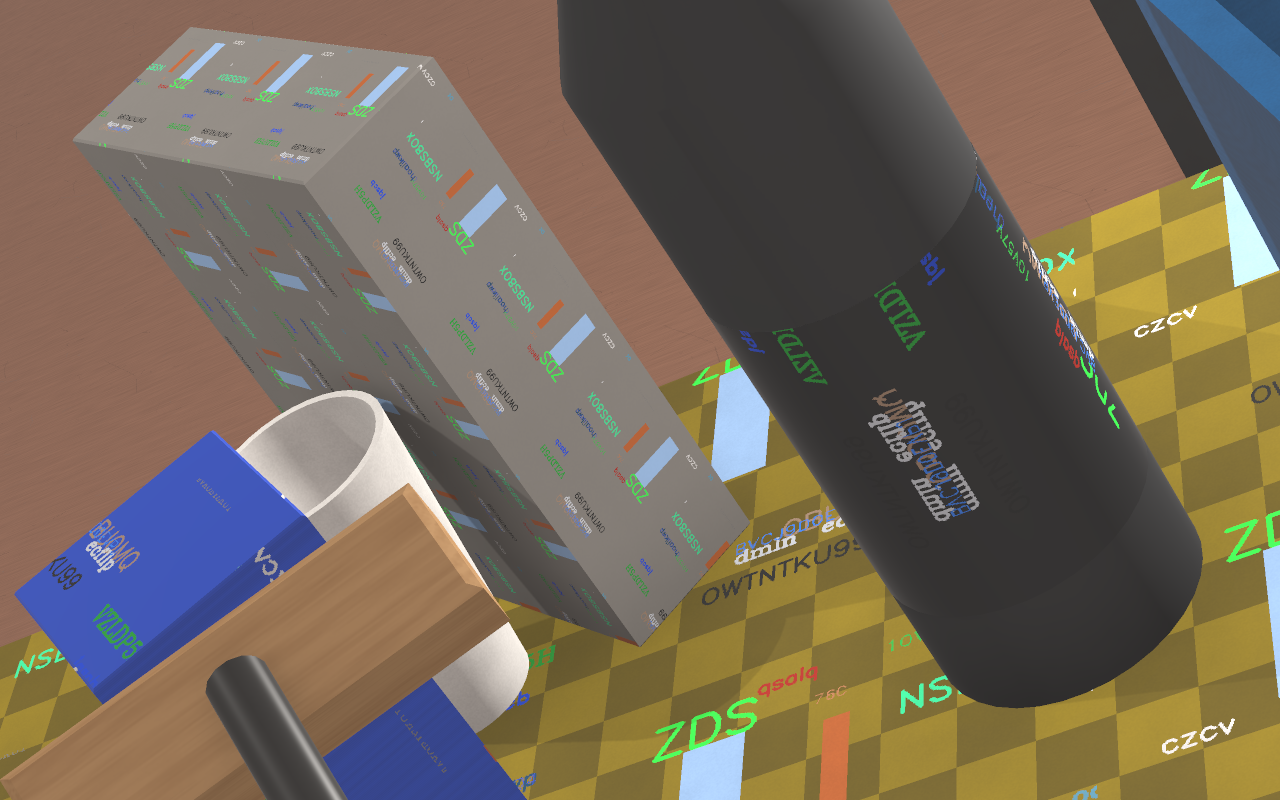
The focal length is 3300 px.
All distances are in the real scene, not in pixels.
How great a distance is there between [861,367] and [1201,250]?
0.243 metres

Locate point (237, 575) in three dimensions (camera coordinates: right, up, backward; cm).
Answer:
(-10.2, -4.4, -83.2)

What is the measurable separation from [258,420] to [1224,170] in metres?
2.119

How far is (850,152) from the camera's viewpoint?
0.867 m

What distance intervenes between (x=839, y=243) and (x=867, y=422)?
2.36 inches

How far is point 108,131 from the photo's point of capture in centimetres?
109.7

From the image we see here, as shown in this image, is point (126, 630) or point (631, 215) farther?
point (631, 215)

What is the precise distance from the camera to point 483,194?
1031 millimetres

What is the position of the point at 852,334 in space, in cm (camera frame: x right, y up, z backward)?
(5.8, 1.8, -89.3)

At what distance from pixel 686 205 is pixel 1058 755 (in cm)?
20.4

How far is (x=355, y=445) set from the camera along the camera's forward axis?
1.104m

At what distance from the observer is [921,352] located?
2.947 feet

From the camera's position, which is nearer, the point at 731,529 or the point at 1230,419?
the point at 1230,419

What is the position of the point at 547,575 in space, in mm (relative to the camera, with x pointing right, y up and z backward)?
(-31, -59, -1106)

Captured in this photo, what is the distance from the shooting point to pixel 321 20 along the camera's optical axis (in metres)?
3.810

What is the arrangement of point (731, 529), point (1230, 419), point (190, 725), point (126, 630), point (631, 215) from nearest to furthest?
point (190, 725) < point (126, 630) < point (1230, 419) < point (731, 529) < point (631, 215)

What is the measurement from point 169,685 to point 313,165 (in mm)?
428

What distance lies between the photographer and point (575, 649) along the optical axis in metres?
1.116

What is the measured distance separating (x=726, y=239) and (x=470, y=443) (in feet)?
0.674

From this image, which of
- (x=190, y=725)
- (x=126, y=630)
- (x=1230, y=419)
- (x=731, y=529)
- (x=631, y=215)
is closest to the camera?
(x=190, y=725)

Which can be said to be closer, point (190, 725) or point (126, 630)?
point (190, 725)

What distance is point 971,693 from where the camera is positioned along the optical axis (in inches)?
38.87

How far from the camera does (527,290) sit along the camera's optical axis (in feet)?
3.434
